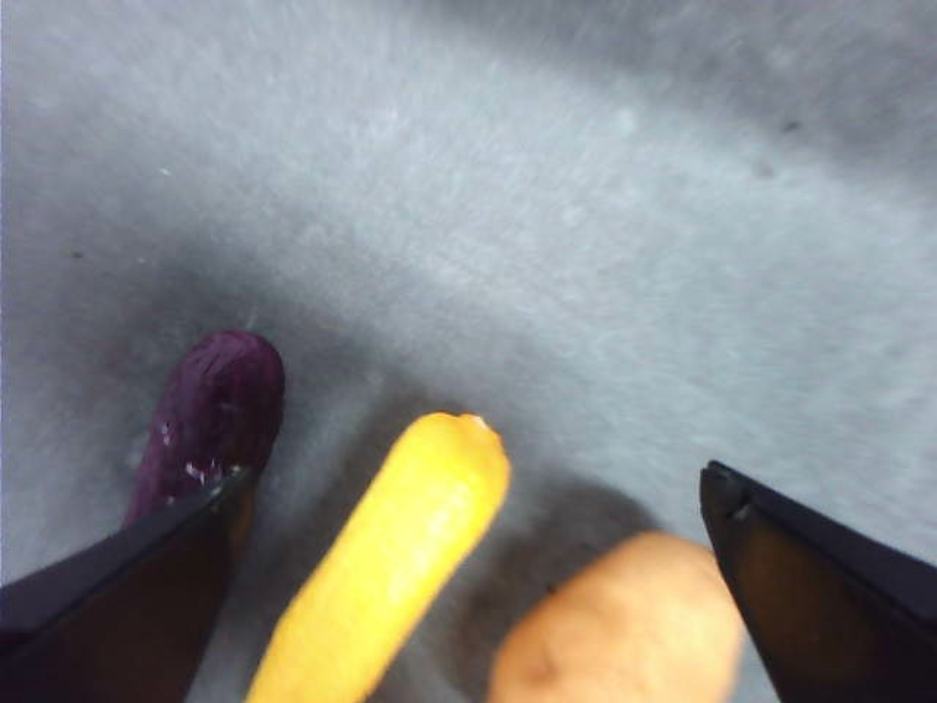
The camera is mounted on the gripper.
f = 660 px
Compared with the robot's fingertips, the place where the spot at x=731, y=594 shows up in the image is lower.
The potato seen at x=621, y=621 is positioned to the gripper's right.
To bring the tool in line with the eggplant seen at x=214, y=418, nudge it left.
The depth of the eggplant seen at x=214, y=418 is 9.4 inches.
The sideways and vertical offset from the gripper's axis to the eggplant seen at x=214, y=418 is 3.7 inches left and 1.3 inches down.
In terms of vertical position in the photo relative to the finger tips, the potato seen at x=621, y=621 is further down.
